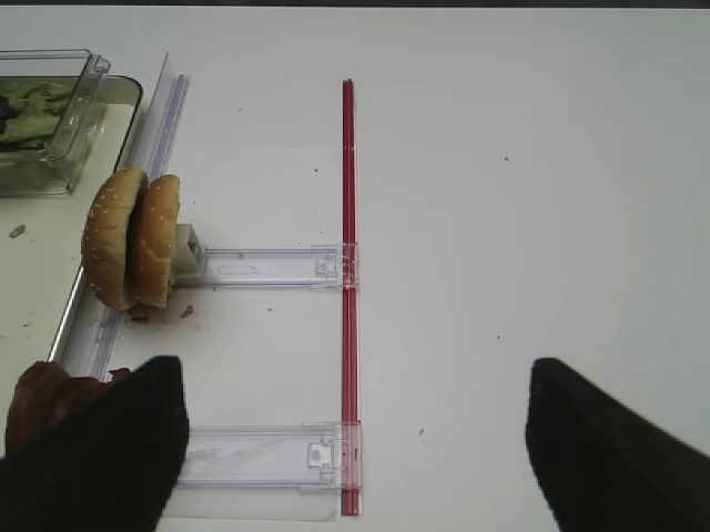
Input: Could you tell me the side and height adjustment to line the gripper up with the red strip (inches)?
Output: 0.1 inches left, then 5.9 inches down
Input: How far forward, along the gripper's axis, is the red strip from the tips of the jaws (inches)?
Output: ~7.1 inches
